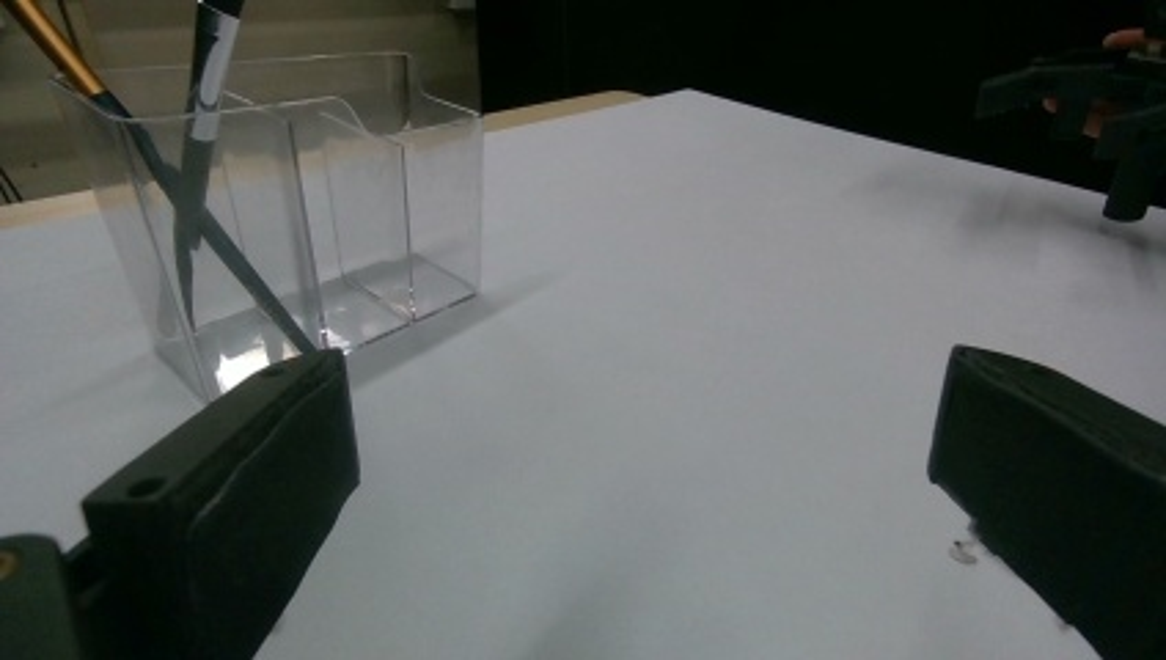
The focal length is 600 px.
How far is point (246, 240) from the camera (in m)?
0.192
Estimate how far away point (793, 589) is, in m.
0.175
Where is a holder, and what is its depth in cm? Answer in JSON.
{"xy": [336, 185], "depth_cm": 20.8}
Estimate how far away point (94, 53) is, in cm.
115.8
